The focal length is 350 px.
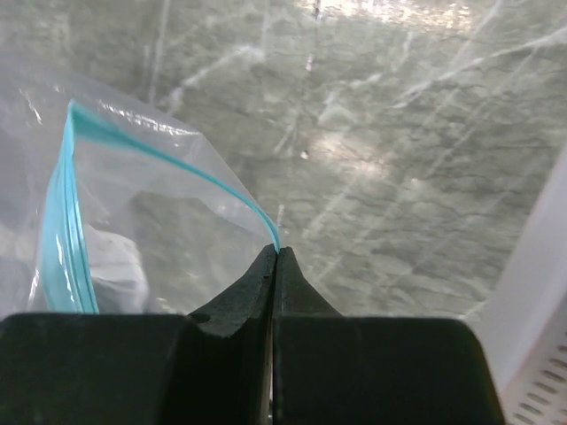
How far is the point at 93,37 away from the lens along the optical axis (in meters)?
0.30

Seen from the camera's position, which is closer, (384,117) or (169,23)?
(384,117)

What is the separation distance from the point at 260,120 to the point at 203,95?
2.16 inches

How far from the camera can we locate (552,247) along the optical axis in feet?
0.26

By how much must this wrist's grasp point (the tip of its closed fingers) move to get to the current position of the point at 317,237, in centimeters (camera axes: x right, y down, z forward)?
(2.5, 0.1, 9.8)

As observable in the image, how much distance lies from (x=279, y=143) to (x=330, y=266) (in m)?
0.09

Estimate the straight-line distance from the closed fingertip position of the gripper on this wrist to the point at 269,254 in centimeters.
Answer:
1.9

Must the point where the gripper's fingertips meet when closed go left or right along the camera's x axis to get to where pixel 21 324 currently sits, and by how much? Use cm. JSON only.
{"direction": "left", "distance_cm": 2.1}

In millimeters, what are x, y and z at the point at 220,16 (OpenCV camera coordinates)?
(-46, -129, 229)

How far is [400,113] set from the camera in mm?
189

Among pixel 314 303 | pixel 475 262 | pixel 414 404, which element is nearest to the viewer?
pixel 414 404

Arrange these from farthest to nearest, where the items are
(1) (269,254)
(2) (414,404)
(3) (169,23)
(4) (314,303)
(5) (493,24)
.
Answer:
(3) (169,23) → (5) (493,24) → (1) (269,254) → (4) (314,303) → (2) (414,404)

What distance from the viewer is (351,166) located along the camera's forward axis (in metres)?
0.21

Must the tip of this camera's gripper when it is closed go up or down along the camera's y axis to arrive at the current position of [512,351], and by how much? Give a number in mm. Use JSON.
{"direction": "down", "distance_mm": 20}

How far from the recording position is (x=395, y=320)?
33mm

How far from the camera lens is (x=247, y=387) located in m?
0.06

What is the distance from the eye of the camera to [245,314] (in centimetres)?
7.7

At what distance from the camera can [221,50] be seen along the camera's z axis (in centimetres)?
23.7

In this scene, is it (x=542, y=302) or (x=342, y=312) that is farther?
(x=342, y=312)

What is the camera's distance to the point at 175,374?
0.03m

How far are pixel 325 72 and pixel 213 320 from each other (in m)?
0.17

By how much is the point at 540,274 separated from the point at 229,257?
0.23 m

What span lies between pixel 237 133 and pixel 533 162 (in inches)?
7.16

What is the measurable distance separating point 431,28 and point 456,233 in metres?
0.11

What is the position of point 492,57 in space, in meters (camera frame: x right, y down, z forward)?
(0.093, -0.071, 0.159)

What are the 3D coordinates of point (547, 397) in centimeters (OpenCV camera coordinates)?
(14.3, 10.3, 19.1)

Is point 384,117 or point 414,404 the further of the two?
point 384,117
